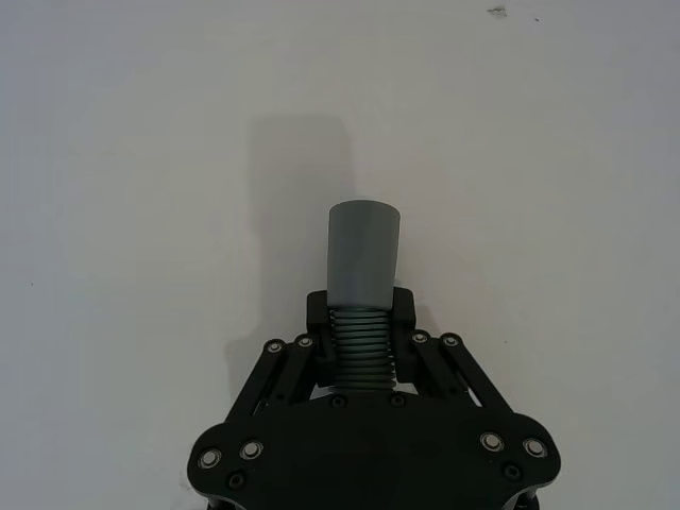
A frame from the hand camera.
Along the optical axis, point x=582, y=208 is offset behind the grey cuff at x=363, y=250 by 2.8 centimeters.
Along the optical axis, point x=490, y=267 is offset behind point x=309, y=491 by 9.7 centimeters.
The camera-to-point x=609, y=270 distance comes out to 19.0 centimeters.
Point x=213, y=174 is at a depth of 19.5 centimeters.
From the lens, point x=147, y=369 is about 17.6 centimeters away.
